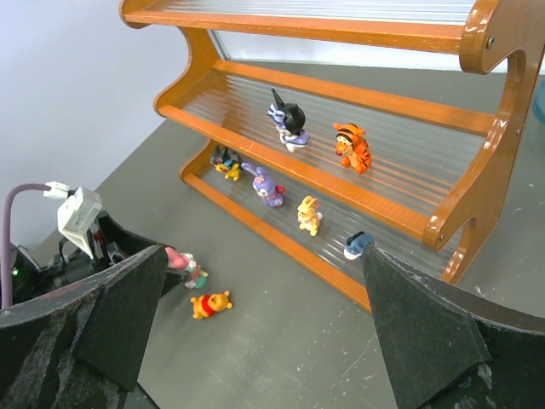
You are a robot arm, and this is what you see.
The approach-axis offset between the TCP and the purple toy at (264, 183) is 0.262 metres.
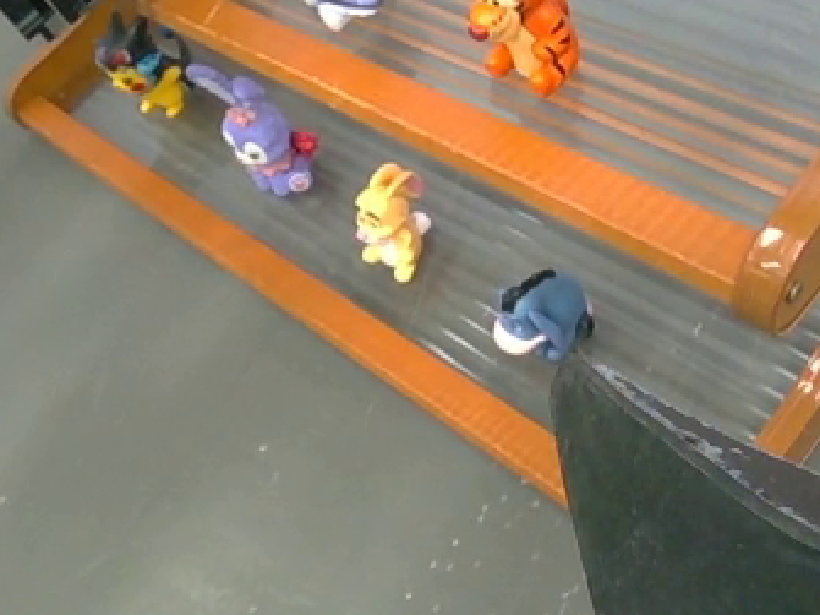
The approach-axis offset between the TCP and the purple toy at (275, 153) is 0.263 metres.
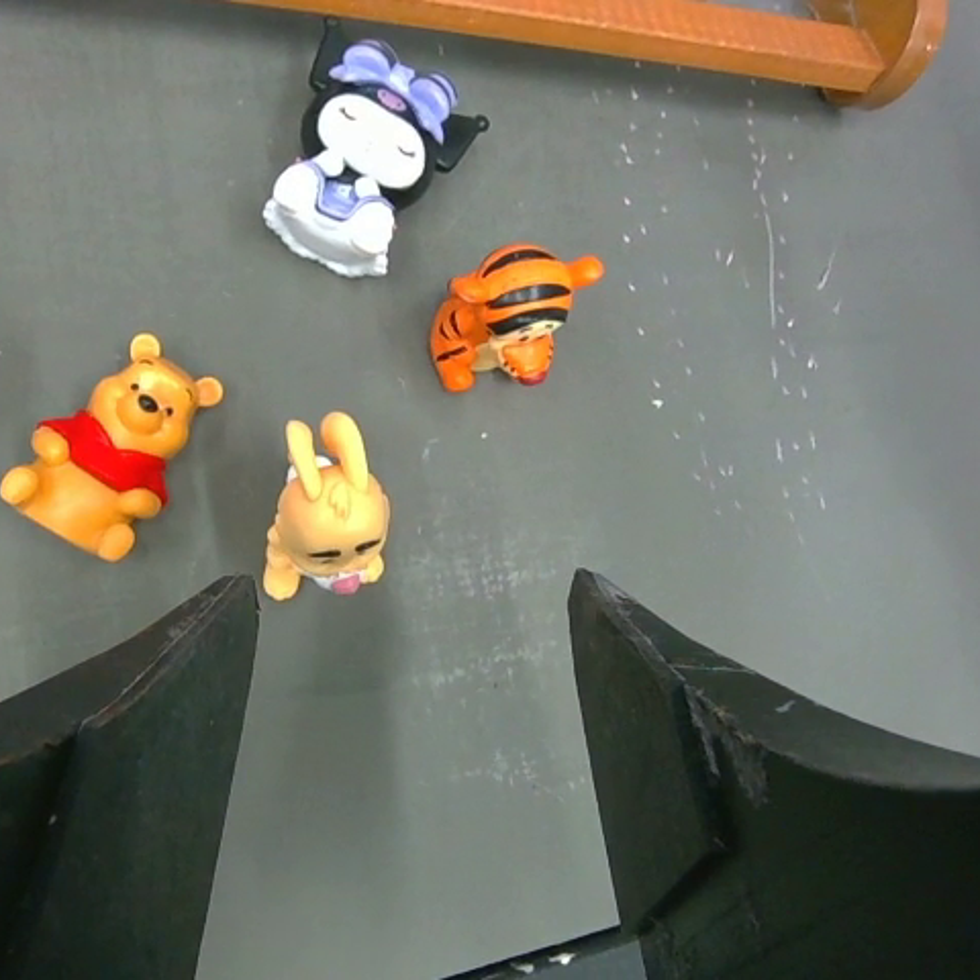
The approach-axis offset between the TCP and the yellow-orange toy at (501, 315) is 0.064 metres.
